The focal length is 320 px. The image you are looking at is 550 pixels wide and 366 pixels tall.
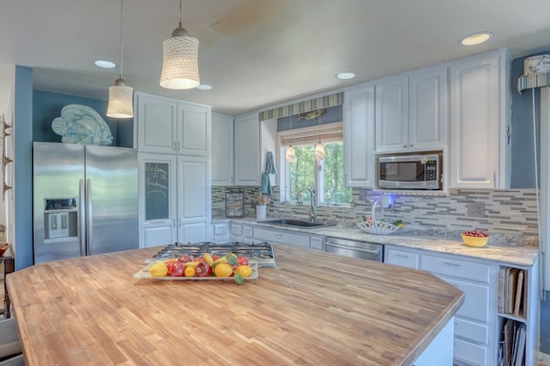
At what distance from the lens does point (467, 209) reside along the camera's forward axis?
283cm

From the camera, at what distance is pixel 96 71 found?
112 inches

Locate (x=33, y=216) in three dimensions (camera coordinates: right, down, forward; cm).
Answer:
(-211, 29, 274)

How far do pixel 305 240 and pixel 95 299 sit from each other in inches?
92.4

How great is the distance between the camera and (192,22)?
78.8 inches

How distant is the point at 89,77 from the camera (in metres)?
2.99

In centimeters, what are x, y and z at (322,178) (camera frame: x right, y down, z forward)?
(60, -6, 411)

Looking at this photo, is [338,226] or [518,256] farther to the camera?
[338,226]

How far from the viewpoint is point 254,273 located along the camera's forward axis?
1.52m

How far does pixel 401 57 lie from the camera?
2.60 metres

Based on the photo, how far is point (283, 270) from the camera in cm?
165

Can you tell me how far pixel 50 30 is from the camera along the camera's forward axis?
2.07m

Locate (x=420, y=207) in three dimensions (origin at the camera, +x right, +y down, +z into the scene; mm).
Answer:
(1393, 239, 3116)

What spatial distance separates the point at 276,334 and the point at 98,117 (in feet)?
10.5

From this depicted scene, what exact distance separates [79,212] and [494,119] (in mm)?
3587

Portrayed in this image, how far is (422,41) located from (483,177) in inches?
44.4

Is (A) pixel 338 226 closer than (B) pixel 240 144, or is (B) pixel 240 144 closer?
(A) pixel 338 226

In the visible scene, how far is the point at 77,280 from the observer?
148 centimetres

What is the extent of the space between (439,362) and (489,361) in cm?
132

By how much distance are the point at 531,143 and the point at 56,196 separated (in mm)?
3977

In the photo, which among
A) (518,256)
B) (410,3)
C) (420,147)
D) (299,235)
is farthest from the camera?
(299,235)

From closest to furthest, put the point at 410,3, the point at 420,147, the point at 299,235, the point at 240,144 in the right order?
the point at 410,3
the point at 420,147
the point at 299,235
the point at 240,144
